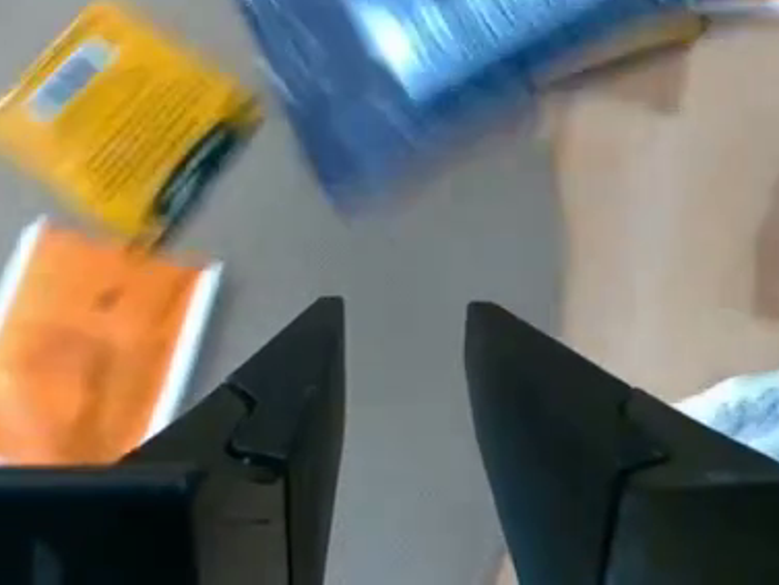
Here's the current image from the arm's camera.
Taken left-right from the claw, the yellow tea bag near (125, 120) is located 3.3 in to the left.
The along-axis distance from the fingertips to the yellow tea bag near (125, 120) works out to 4.6 in.
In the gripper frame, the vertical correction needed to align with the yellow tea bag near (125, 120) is 0.5 in up.
